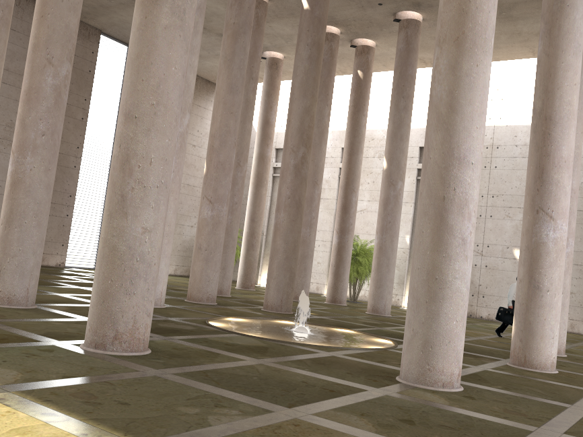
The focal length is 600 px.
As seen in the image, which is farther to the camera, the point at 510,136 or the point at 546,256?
the point at 510,136

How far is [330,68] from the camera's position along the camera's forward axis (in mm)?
22741

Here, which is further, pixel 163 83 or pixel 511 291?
pixel 511 291

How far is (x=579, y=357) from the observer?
13.8m

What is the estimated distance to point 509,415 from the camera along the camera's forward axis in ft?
21.6

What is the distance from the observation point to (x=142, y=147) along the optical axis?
7.60 m

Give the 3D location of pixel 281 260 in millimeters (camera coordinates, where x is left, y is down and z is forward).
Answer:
(263, 1133, 16224)

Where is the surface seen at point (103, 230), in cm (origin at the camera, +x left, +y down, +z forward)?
(240, 15, 766)

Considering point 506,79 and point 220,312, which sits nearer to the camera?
point 220,312

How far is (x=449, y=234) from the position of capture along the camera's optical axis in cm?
774

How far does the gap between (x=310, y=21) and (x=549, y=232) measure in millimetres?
9330

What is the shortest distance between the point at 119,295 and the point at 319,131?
1596 cm

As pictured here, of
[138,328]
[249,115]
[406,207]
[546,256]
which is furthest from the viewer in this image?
[406,207]

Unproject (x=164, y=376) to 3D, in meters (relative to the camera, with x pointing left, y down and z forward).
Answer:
(1.37, 1.70, 6.47)

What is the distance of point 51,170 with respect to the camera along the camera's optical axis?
11.1 metres

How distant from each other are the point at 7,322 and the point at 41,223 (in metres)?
2.50

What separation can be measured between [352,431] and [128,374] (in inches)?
102

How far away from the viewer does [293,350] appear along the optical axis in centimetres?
953

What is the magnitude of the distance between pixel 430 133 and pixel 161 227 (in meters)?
3.81

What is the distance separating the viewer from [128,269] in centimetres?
750

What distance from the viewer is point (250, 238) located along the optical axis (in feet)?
84.7

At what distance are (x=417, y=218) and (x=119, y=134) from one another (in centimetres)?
410

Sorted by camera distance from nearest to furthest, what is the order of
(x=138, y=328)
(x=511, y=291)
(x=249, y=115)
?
(x=138, y=328) → (x=511, y=291) → (x=249, y=115)
